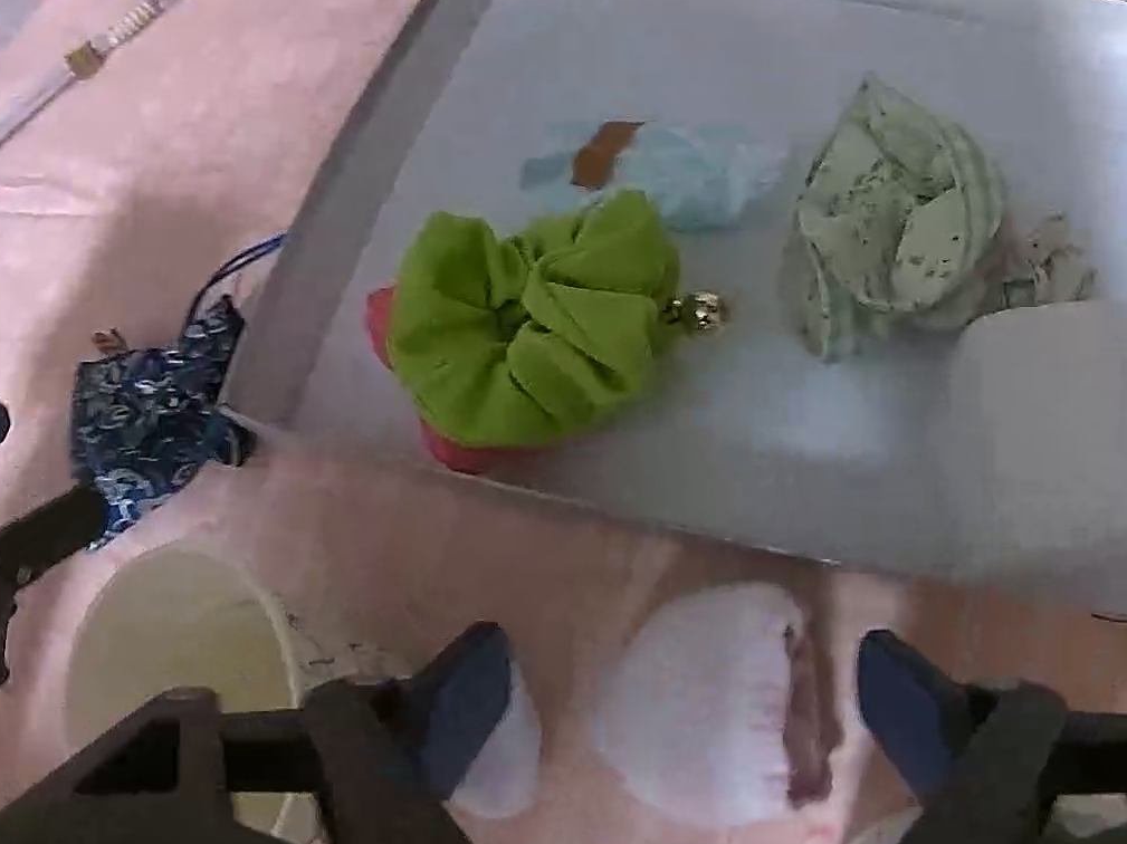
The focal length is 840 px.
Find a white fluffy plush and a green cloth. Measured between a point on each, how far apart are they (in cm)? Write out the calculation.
White fluffy plush: pixel (688, 718), depth: about 20.7 cm
Green cloth: pixel (515, 341), depth: about 20.4 cm
Offset in the image plane: about 10.6 cm
Depth offset = 20.7 - 20.4 = 0.3 cm
Straight-line distance = sqrt(offset in the image plane^2 + depth offset^2) = sqrt(10.6^2 + 0.3^2) = 10.6 cm
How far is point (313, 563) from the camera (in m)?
0.240
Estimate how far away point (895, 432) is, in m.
0.223
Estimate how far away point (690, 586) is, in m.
0.221
